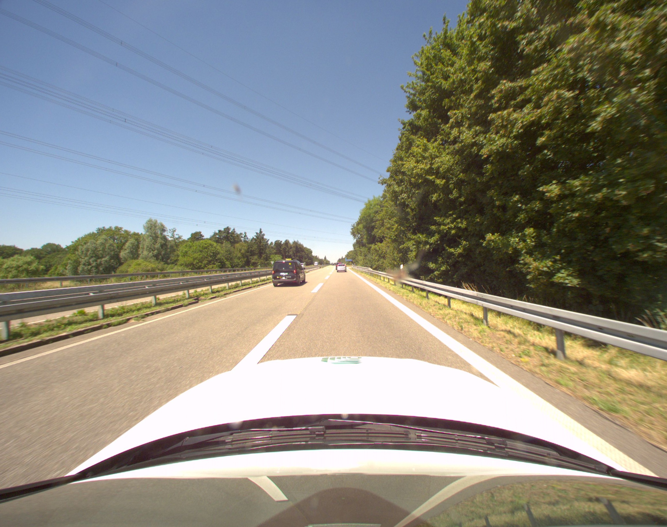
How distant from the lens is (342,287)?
1697 cm

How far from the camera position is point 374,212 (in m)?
41.9

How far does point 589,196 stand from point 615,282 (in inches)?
90.8

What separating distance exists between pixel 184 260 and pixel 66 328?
78.5 metres

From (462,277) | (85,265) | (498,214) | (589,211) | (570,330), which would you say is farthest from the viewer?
(85,265)

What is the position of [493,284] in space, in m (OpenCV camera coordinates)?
(5.77, 0.81, 9.27)

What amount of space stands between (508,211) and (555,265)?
2116mm

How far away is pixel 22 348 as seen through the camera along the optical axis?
462 centimetres

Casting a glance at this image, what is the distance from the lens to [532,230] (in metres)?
7.41

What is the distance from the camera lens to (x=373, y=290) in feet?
46.3

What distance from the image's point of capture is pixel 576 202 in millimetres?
5189

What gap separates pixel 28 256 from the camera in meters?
48.3

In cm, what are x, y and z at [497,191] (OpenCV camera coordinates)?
(506, -222, 795)

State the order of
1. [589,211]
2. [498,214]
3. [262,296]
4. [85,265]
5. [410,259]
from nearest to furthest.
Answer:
[589,211], [498,214], [262,296], [410,259], [85,265]

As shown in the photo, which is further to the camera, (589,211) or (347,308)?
(347,308)

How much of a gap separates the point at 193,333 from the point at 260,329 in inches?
57.2

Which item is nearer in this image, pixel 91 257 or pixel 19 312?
pixel 19 312

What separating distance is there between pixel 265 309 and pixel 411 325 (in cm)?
502

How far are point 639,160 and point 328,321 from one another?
689 centimetres

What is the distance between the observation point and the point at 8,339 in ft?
16.8

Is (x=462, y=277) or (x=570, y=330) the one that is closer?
(x=570, y=330)

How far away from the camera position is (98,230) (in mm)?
78006

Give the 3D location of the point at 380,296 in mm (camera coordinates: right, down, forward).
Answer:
(1984, 1576, 11684)
